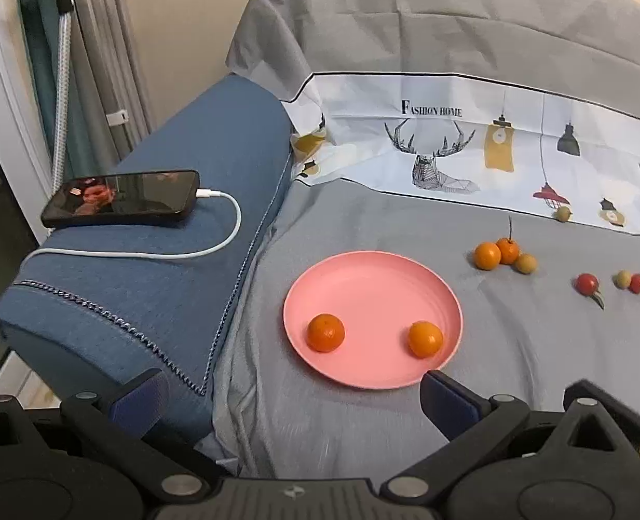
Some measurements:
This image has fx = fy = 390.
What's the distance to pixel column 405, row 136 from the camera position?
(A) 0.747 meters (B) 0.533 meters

(A) 0.747 meters

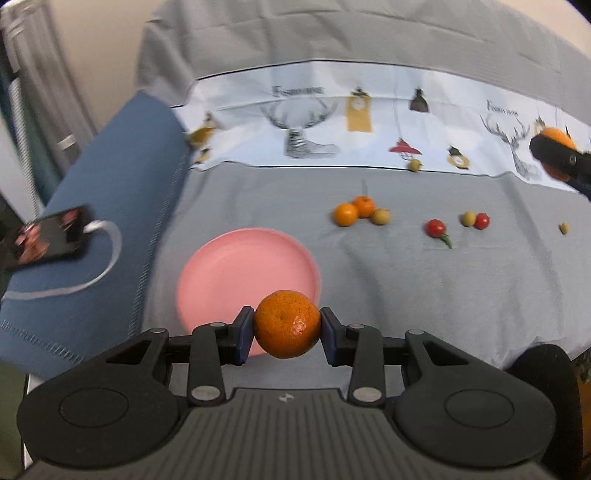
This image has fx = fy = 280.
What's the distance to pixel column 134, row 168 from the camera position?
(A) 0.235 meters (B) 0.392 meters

(B) 0.392 meters

